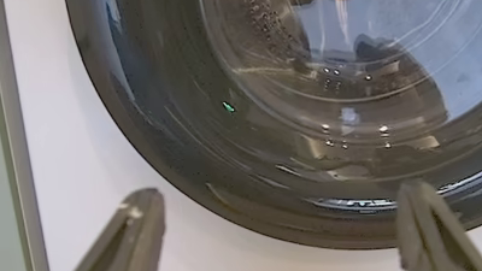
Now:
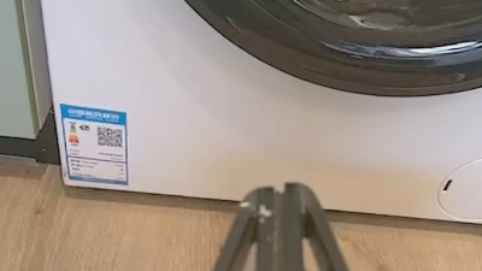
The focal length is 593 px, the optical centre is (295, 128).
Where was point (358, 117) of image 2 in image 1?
[352, 268]
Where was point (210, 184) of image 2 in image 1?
out of view
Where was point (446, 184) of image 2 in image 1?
out of view
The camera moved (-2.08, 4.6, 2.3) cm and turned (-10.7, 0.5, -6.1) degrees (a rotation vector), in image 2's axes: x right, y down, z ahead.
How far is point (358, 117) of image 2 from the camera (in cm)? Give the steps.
Match in image 1: (352, 268)
Lens distortion: small
With the camera's turn undone = (352, 268) rotated by (10.7, -0.5, 6.1) degrees = (336, 160)
Disparity in y = 160 - 117 = 43 px
Pixels from centre = 160 - 128 = 32 px
Depth = (focal length · move down - pixels from centre · move ahead) / disparity = (593 · 4.6 - 32 · 2.3) / 43 = (2727.8 - 73.6) / 43 = 2654.2 / 43 = 61.7 cm
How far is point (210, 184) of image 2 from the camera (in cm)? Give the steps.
Match in image 1: out of view, so can't triangulate
Estimated depth ≈ 68.6 cm
